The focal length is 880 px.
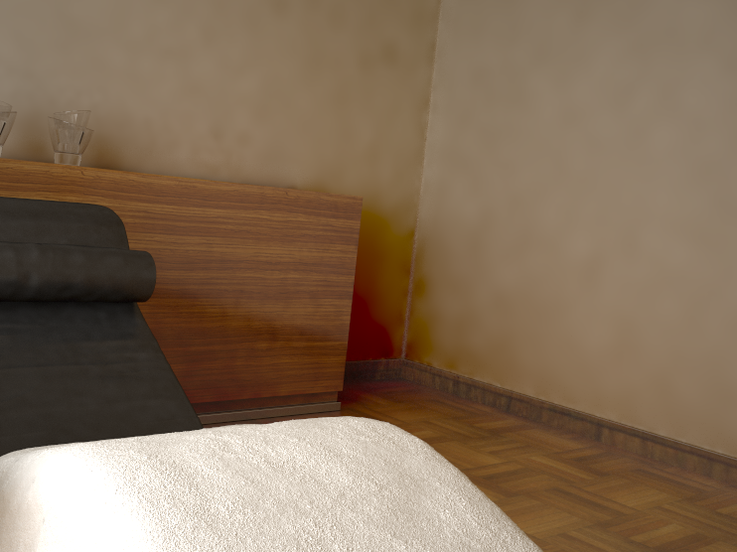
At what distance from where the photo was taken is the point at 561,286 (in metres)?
3.85

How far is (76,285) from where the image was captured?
2.03m

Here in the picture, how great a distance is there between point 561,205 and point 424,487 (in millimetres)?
2691

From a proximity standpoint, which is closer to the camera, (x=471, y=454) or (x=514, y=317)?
(x=471, y=454)

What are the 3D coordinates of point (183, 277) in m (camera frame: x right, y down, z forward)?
(-0.66, 0.00, 3.10)

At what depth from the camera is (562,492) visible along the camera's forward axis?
9.74 feet

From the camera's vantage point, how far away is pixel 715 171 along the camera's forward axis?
3.35 m

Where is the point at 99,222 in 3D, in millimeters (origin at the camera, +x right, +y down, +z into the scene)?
(-697, -138, 2245)

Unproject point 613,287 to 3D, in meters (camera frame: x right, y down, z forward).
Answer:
(1.00, 0.04, 3.67)

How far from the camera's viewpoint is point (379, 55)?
4.16 m

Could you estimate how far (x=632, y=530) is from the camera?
8.83ft

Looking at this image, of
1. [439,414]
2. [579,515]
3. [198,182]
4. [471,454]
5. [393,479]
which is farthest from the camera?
[439,414]

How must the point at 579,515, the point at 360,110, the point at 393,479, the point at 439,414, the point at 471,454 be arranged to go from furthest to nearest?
the point at 360,110
the point at 439,414
the point at 471,454
the point at 579,515
the point at 393,479

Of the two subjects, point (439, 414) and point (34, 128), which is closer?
point (34, 128)

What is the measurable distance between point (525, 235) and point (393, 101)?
93cm

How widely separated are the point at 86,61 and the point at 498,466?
82.9 inches

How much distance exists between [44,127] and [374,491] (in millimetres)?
2338

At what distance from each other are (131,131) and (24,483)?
2.30 meters

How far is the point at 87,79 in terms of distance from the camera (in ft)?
10.5

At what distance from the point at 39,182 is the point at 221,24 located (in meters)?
1.22

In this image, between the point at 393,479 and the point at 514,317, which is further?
the point at 514,317

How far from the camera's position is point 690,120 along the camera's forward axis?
342cm

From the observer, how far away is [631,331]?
3.61 meters
